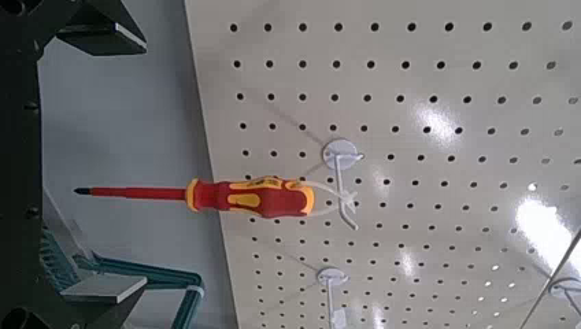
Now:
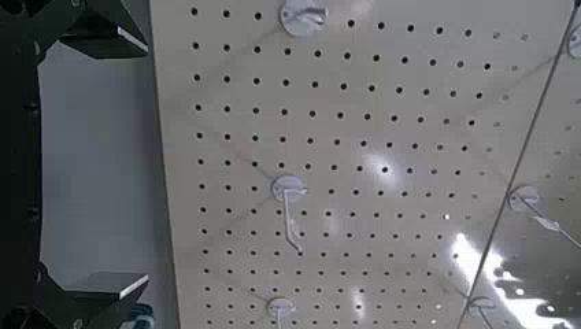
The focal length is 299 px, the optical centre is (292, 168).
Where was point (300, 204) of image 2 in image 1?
[354, 172]
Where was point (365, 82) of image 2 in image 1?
[437, 20]
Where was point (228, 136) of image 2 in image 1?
[271, 96]
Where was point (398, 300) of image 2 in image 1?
[463, 276]
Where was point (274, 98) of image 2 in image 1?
[324, 46]
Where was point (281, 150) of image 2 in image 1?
[333, 110]
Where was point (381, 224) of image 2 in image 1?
[449, 194]
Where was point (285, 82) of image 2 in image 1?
[337, 27]
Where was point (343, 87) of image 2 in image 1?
[410, 28]
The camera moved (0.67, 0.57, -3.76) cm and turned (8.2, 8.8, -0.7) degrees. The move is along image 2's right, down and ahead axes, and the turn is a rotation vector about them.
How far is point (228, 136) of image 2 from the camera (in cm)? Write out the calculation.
Same point in image 1: (271, 96)
Lens distortion: small
Without the rotation = (271, 96) rotated by (-8.2, -8.8, 0.7) degrees = (226, 139)
Parallax in y = 139 − 136 = 3 px, too small to triangulate
Depth by eye ≈ 31.4 cm
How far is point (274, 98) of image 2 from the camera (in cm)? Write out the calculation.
Same point in image 1: (324, 46)
Lens distortion: small
Without the rotation = (324, 46) rotated by (-8.2, -8.8, 0.7) degrees = (279, 94)
Parallax in x = 279 − 274 = 5 px, too small to triangulate
Depth by eye ≈ 29.8 cm
